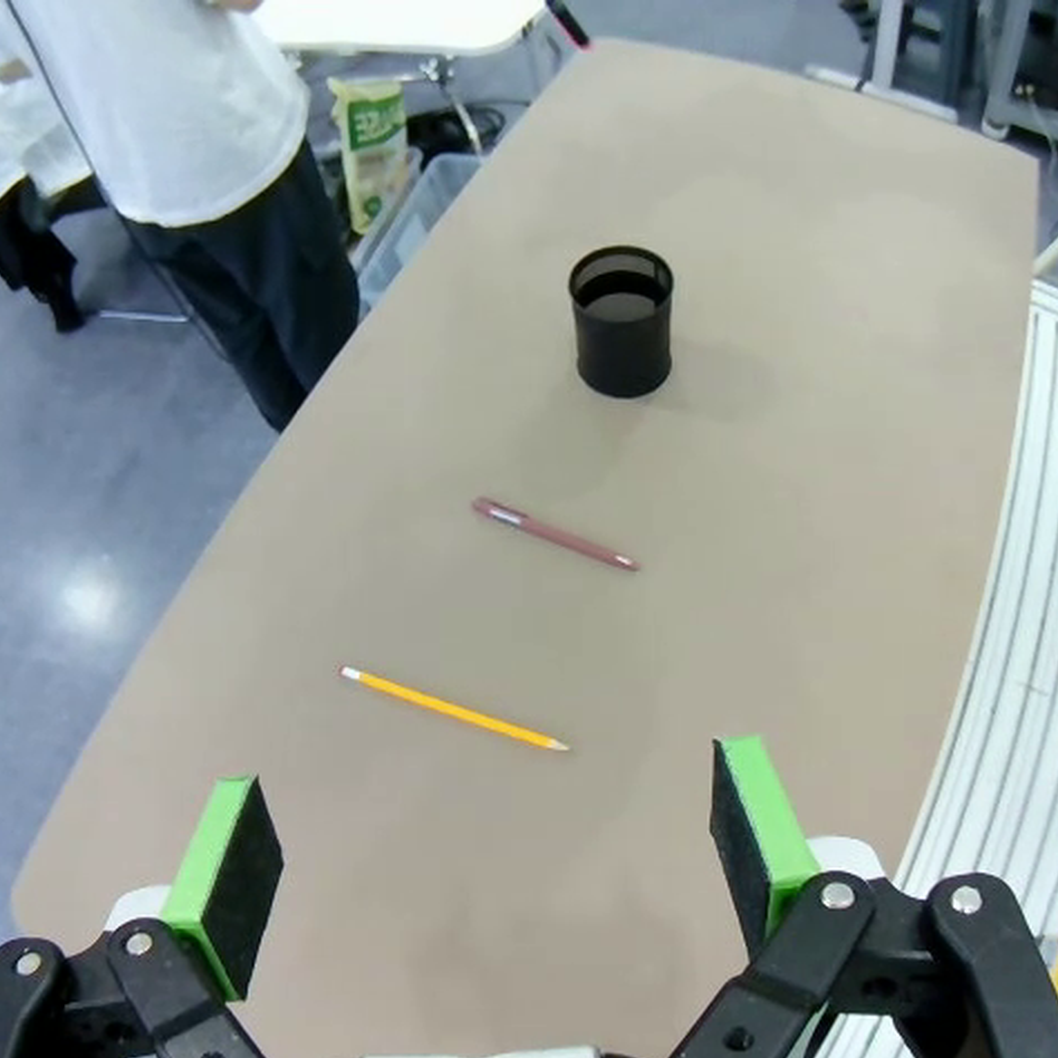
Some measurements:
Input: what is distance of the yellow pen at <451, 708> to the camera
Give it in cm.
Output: 58.1 cm
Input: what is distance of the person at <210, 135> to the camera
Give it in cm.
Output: 95.1 cm
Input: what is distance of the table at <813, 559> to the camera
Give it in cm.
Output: 58.4 cm
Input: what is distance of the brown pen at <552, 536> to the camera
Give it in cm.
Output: 62.8 cm
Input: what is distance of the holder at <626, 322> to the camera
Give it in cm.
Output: 58.5 cm
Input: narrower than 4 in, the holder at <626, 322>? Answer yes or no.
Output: yes
